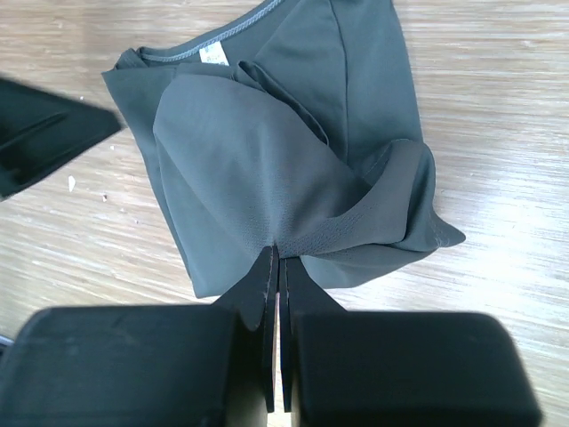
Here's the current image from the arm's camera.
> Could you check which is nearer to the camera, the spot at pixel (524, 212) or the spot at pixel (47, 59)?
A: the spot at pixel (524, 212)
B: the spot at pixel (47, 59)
A
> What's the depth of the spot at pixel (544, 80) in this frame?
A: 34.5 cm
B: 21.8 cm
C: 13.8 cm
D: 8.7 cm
B
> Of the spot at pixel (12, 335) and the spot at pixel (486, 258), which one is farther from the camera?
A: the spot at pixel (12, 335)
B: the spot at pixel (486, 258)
A
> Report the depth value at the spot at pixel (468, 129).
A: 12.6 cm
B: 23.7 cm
B
